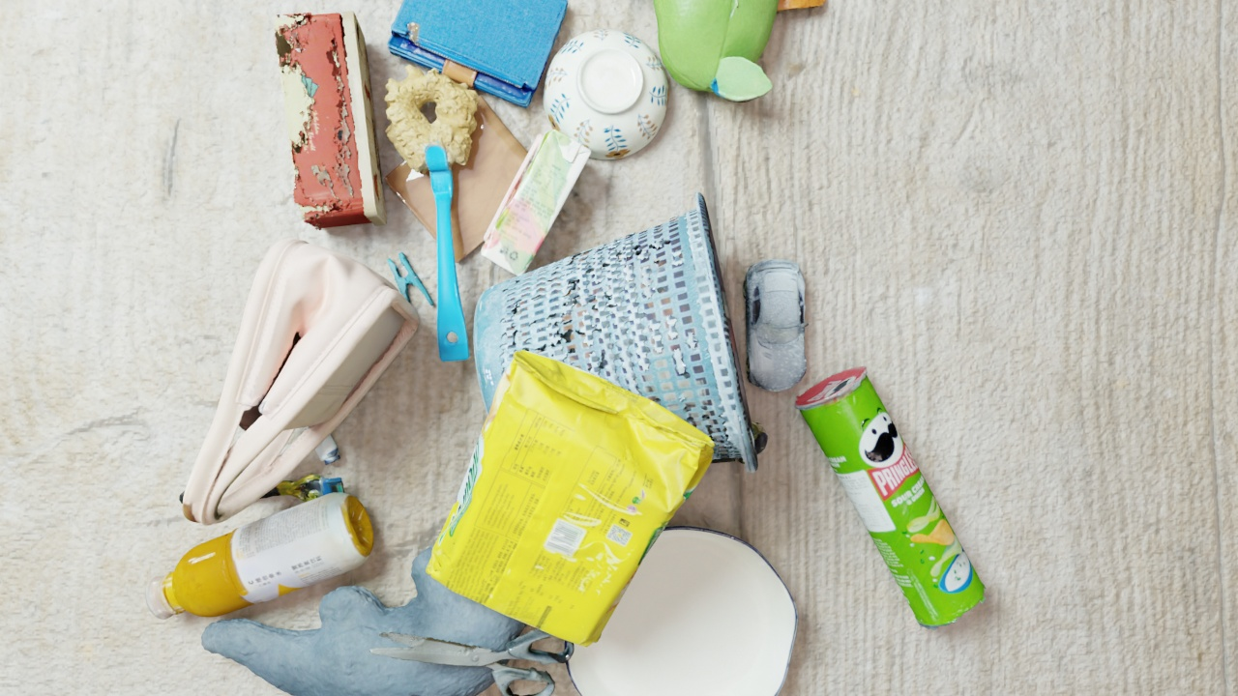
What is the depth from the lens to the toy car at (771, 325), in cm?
80.6
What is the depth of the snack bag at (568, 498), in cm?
65.6
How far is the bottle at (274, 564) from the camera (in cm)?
75.7
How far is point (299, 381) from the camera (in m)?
0.645
